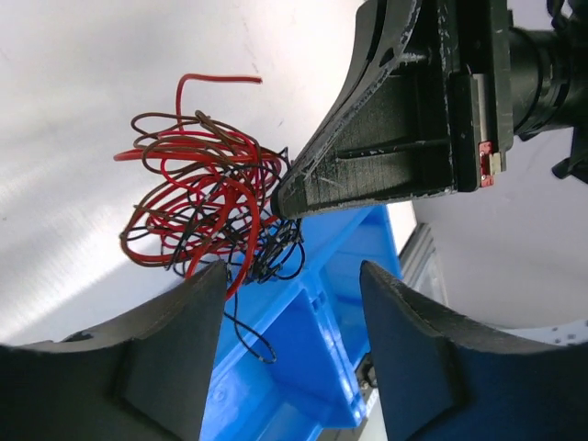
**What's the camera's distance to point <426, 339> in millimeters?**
73 mm

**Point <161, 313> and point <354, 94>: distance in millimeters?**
125 mm

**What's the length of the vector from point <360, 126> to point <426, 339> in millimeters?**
113 mm

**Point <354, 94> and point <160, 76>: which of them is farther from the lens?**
point <160, 76>

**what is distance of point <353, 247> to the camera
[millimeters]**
456 mm

